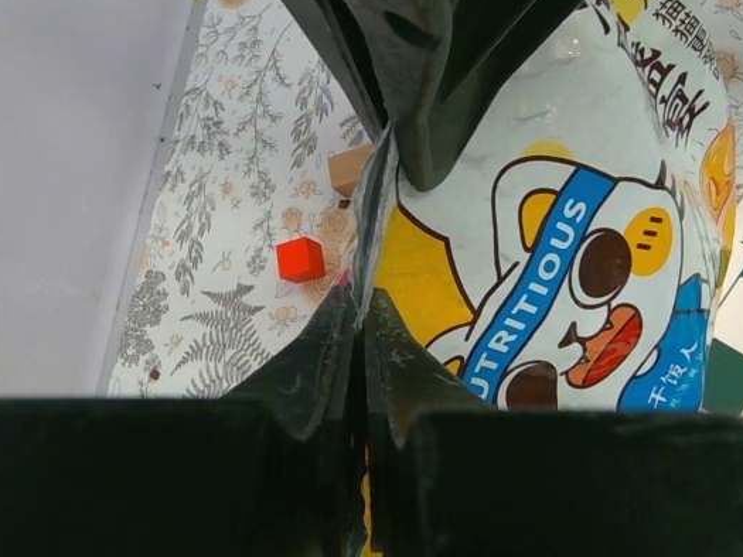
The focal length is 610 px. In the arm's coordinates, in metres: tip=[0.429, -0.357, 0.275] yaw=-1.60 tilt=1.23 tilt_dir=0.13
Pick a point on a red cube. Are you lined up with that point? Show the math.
Red cube: pixel (300, 252)
Spot straight below the gripper: (534, 375)
Offset right in the image ≈ -0.150 m
Offset up in the image ≈ 0.088 m
Image right, in the arm's axes = (cos(yaw), sin(yaw)) = (cos(-1.60), sin(-1.60)) = (-0.029, -1.000)
Image up, in the arm's axes = (-sin(yaw), cos(yaw)) = (1.000, -0.029)
Move = offset right × image right + offset up × image up = -0.150 × (-0.029, -1.000) + 0.088 × (1.000, -0.029) = (0.092, 0.147) m
New position = tip + move = (0.429, -0.357) + (0.092, 0.147) = (0.521, -0.210) m
Length of the move = √(0.092² + 0.147²) = 0.173 m
Lined up (within 0.02 m)? 0.173 ≥ 0.02, so no
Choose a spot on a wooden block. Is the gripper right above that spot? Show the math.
Wooden block: pixel (346, 164)
Spot straight below the gripper: (534, 375)
Offset right in the image ≈ -0.113 m
Offset up in the image ≈ 0.148 m
Image right, in the arm's axes = (cos(yaw), sin(yaw)) = (cos(-1.60), sin(-1.60)) = (-0.029, -1.000)
Image up, in the arm's axes = (-sin(yaw), cos(yaw)) = (1.000, -0.029)
Move = offset right × image right + offset up × image up = -0.113 × (-0.029, -1.000) + 0.148 × (1.000, -0.029) = (0.151, 0.109) m
New position = tip + move = (0.429, -0.357) + (0.151, 0.109) = (0.580, -0.248) m
Length of the move = √(0.151² + 0.109²) = 0.186 m
Lined up (within 0.02 m)? 0.186 ≥ 0.02, so no
